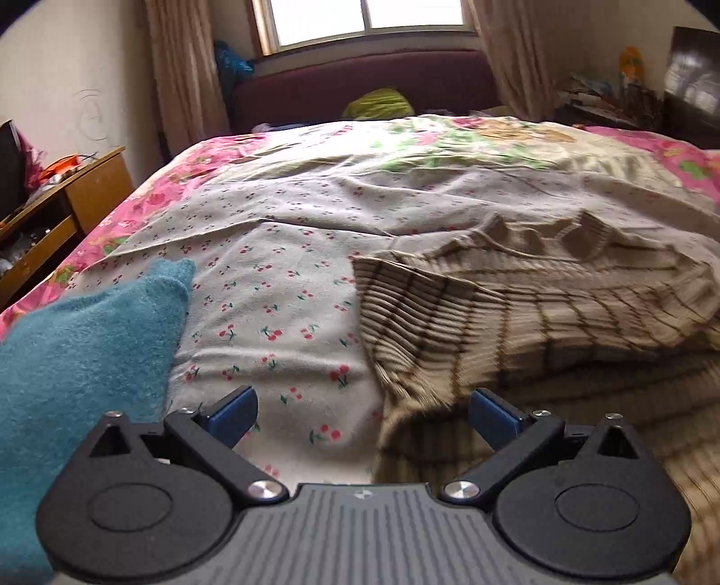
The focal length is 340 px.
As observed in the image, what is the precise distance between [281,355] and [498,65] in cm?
202.7

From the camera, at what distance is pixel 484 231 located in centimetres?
30.1

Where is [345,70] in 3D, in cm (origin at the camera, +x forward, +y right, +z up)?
(161.2, -10.0, 143.3)

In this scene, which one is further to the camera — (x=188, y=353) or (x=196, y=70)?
(x=196, y=70)

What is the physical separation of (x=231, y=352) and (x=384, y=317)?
4.43 inches

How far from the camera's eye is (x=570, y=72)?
131.7 cm

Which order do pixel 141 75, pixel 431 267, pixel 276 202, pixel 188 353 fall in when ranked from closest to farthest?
pixel 188 353, pixel 431 267, pixel 276 202, pixel 141 75

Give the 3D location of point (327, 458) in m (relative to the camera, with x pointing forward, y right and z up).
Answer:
(0.181, -0.020, -0.084)

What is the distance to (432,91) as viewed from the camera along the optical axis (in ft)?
5.354

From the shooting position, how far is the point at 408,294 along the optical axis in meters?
0.244

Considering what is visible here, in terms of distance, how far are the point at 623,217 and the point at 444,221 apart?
10.78 inches

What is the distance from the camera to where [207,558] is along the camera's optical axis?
3.9cm

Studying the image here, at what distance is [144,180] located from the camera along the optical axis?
5.598 ft

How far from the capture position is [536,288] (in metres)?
0.245

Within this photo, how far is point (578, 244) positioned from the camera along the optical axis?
0.289 m

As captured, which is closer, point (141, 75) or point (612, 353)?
point (612, 353)

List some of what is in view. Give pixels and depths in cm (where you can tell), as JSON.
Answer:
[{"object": "bright window", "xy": [364, 20]}, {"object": "cherry-print sheet", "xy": [279, 315], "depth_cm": 26.0}, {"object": "dark maroon headboard", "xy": [360, 85], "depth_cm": 165.3}, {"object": "striped knit sweater", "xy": [517, 310], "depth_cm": 21.9}, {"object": "pink floral bedcover", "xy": [149, 202], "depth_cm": 66.6}]

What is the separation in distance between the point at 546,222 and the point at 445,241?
12.5 cm
